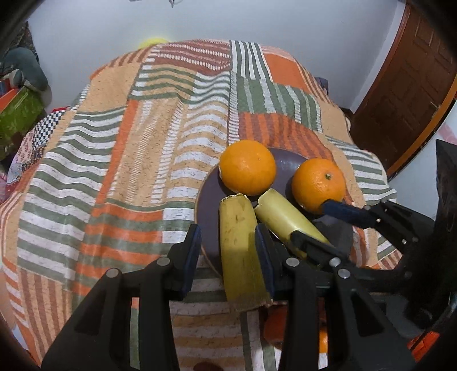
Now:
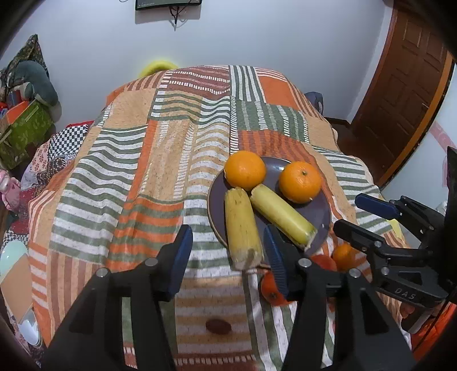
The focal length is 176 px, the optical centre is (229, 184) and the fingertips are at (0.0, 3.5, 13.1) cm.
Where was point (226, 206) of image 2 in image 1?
[222, 221]
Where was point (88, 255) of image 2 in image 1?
[55, 274]
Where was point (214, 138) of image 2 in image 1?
[207, 121]
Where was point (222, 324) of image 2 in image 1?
[213, 367]
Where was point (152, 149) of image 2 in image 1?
[130, 136]
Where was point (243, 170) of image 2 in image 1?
[246, 169]
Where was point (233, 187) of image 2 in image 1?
[232, 193]
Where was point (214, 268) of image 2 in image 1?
[203, 305]
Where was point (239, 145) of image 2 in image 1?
[239, 131]
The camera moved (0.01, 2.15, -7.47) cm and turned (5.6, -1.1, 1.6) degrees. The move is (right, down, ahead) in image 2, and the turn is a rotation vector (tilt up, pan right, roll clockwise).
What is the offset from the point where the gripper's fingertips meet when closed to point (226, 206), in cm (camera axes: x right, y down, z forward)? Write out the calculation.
In image 1: (222, 221)
Lens distortion: small
With the camera's turn undone = (222, 221) rotated by (-5.6, 1.1, -1.6) degrees = (227, 240)
Disparity in y = 240 - 206 = 34 px
Pixels from centre = 240 - 184 = 56 px
Depth = (focal length * move down - pixels from centre * move ahead) / disparity = (176 * 2.15 - 56 * (-7.47)) / 34 = (378.4 - (-418.32)) / 34 = 796.72 / 34 = 23.4 cm
Right of the camera = (x - centre x) * depth / focal length = (226 - 229) * 23.4 / 176 = -0.4 cm
Down from the camera = (y - centre y) * depth / focal length = (206 - 184) * 23.4 / 176 = 2.9 cm
From the fingertips = (right, down, depth) - fingertips = (-0.4, 2.9, 23.4) - (0.0, 3.5, 13.1) = (-0.4, -0.6, 10.3) cm
Between the fingers? no
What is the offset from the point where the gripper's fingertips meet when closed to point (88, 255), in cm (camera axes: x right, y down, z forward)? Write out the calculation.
In image 1: (55, 274)
Lens distortion: too large to triangulate
Estimated depth ≈ 17.4 cm
Right of the camera ≈ -20.1 cm
Down from the camera ≈ 10.2 cm
From the fingertips = (right, down, depth) - fingertips = (-20.1, 10.2, 17.4) - (0.0, 3.5, 13.1) = (-20.1, 6.7, 4.3) cm
Between the fingers? no
